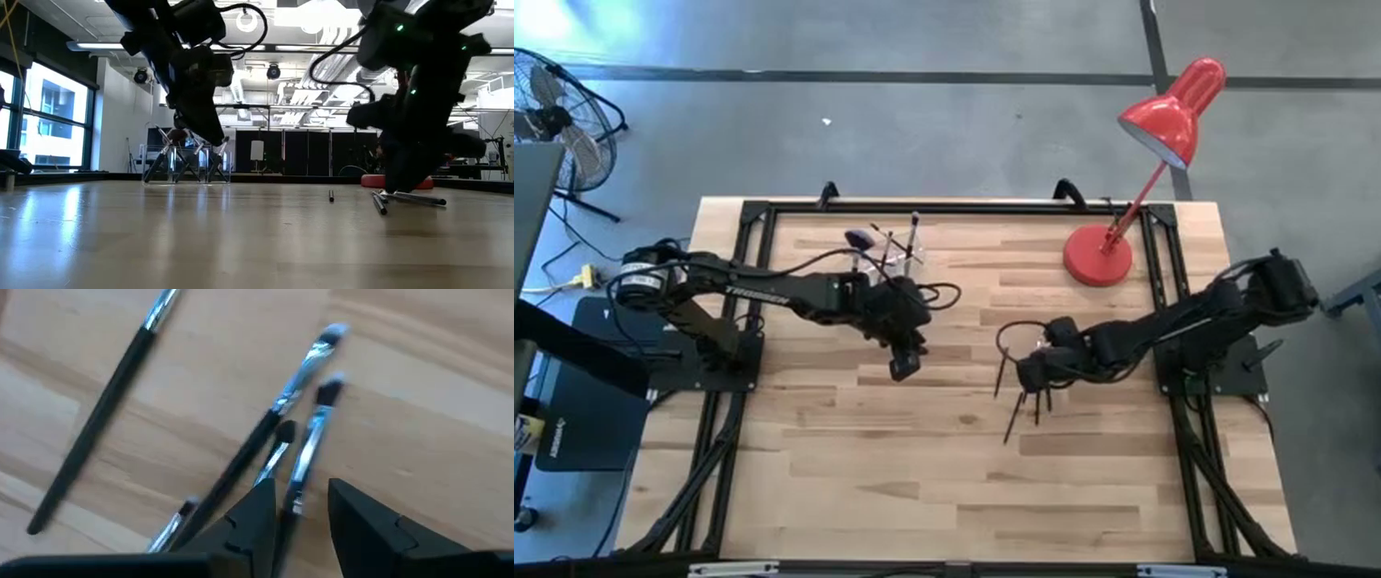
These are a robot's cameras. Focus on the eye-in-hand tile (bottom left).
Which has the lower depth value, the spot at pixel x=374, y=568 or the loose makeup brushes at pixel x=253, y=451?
The spot at pixel x=374, y=568.

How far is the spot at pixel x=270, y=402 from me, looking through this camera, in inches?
4.6 in.

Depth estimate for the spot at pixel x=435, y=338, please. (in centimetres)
10.1 cm.

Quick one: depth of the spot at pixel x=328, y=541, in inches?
4.4 in.

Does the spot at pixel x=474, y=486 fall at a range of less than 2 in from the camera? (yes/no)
No.

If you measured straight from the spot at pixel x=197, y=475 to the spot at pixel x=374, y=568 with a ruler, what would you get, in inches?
3.1 in.

